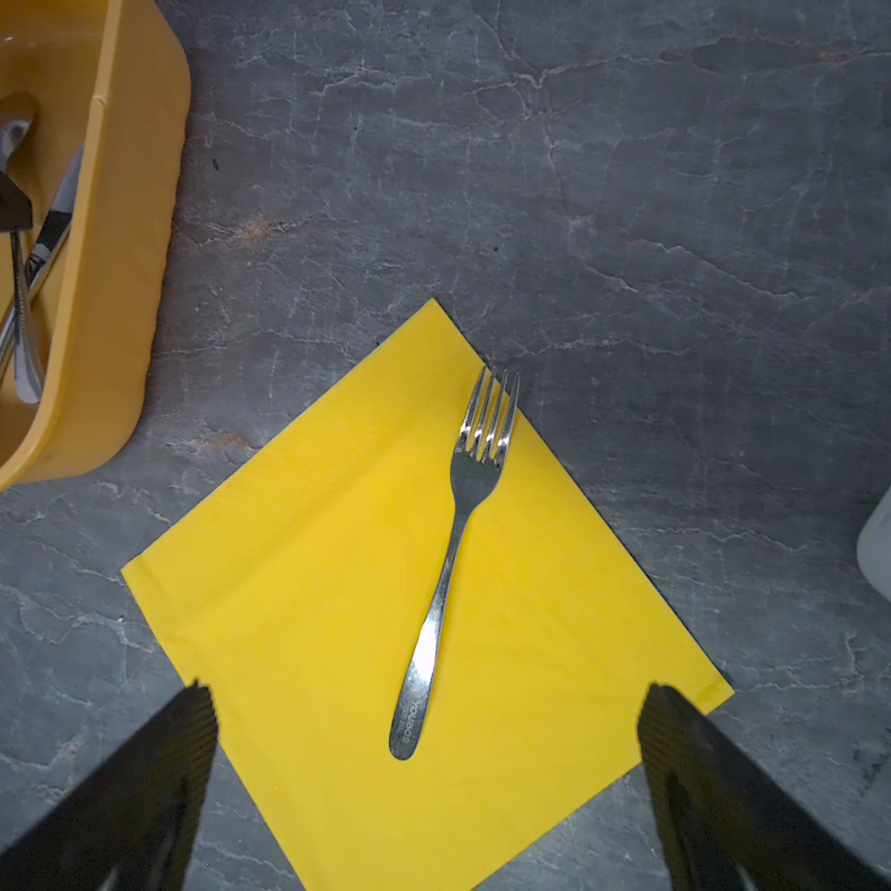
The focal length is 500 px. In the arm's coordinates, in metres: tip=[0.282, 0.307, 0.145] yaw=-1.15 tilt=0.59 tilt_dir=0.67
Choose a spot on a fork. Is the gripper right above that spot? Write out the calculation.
Fork: at (454, 555)
Spot straight below the gripper: (468, 579)
Gap right in the picture: about -0.005 m
Gap up in the picture: about 0.010 m
Picture right, in the arm's axes = (cos(yaw), sin(yaw)) = (cos(-1.15), sin(-1.15)) = (0.408, -0.913)
Picture up, in the arm's axes = (-sin(yaw), cos(yaw)) = (0.913, 0.408)
Move = gap right * picture right + gap up * picture up = -0.005 * (0.408, -0.913) + 0.010 * (0.913, 0.408) = (0.007, 0.009) m
Target = tip + move = (0.282, 0.307) + (0.007, 0.009) = (0.289, 0.316) m
Length of the move = sqrt(0.007^2 + 0.009^2) = 0.011 m
Lined up (within 0.02 m)? 0.011 < 0.02, so yes
